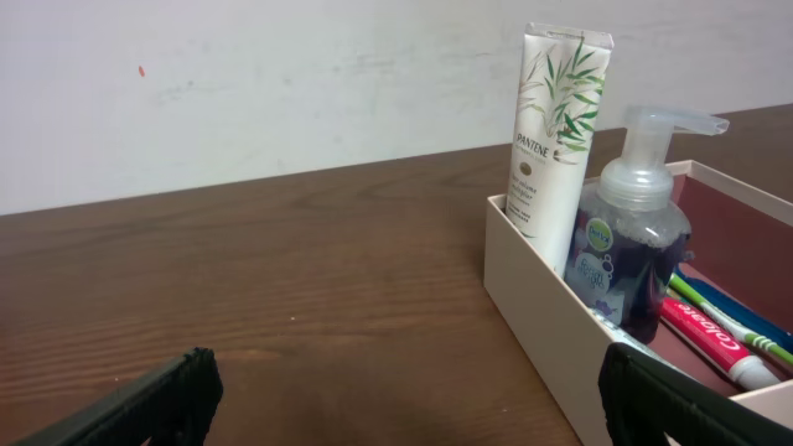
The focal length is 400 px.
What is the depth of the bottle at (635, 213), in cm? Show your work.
Real size ≈ 14.2 cm
Opposite edges: (602, 312), (671, 110)
Apparent size = √((671 - 602)² + (312 - 110)²) = 213 px
Depth = focal length × real size / apparent size = 400 × 14.2 / 213 = 26.7 cm
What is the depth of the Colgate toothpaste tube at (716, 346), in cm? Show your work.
Real size ≈ 2.3 cm
Opposite edges: (706, 359), (728, 332)
Apparent size = √((728 - 706)² + (359 - 332)²) = 35 px
Depth = focal length × real size / apparent size = 400 × 2.3 / 35 = 26.3 cm
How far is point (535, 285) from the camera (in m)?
0.26
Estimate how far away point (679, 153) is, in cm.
57.5
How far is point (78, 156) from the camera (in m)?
0.54
